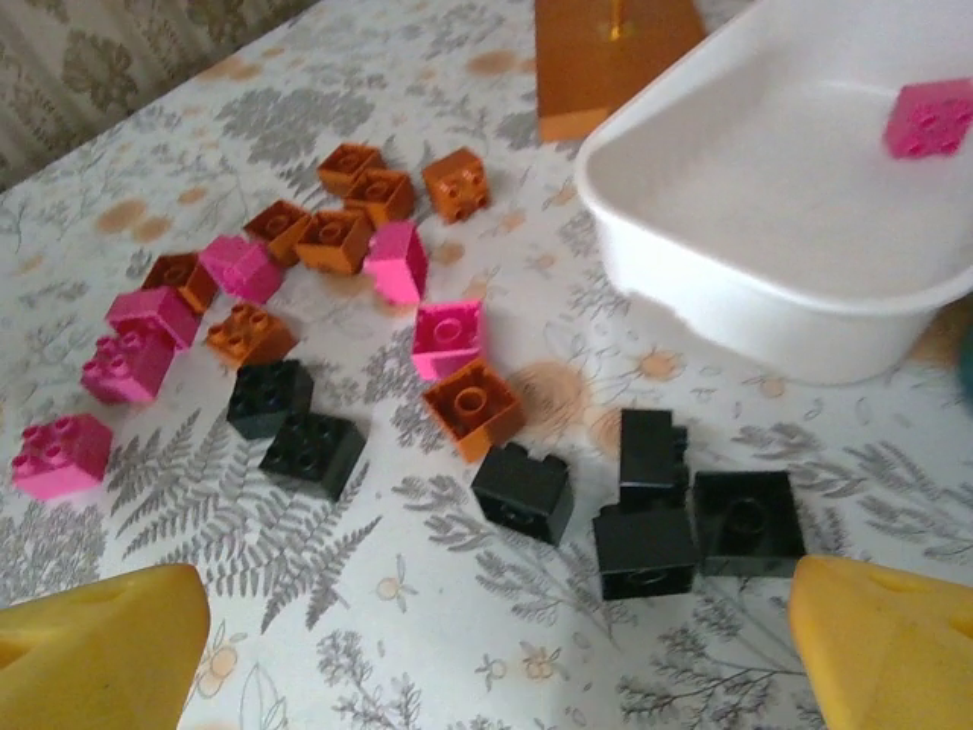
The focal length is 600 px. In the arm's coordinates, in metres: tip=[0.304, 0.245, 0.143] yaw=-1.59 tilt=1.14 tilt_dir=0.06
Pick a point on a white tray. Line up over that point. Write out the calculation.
White tray: at (751, 204)
Where the gripper would land: (566, 725)
Gap right in the image ≈ 0.124 m
Gap up in the image ≈ 0.234 m
Image right, in the arm's axes = (cos(yaw), sin(yaw)) = (cos(-1.59), sin(-1.59)) = (-0.019, -1.000)
Image up, in the arm's axes = (-sin(yaw), cos(yaw)) = (1.000, -0.019)
Move = gap right * image right + gap up * image up = 0.124 * (-0.019, -1.000) + 0.234 * (1.000, -0.019) = (0.232, -0.128) m
Goal = tip + move = (0.304, 0.245) + (0.232, -0.128) = (0.536, 0.117) m
Distance to move = sqrt(0.232^2 + (-0.128)^2) = 0.265 m
Lined up before moving (within 0.02 m)? 0.265 >= 0.02, so no
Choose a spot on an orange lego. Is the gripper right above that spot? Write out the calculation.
Orange lego: at (475, 406)
Where the gripper would land: (566, 725)
Gap right in the image ≈ -0.027 m
Gap up in the image ≈ 0.119 m
Image right, in the arm's axes = (cos(yaw), sin(yaw)) = (cos(-1.59), sin(-1.59)) = (-0.019, -1.000)
Image up, in the arm's axes = (-sin(yaw), cos(yaw)) = (1.000, -0.019)
Move = gap right * image right + gap up * image up = -0.027 * (-0.019, -1.000) + 0.119 * (1.000, -0.019) = (0.120, 0.025) m
Goal = tip + move = (0.304, 0.245) + (0.120, 0.025) = (0.424, 0.270) m
Distance to move = sqrt(0.120^2 + 0.025^2) = 0.123 m
Lined up (within 0.02 m)? 0.123 >= 0.02, so no
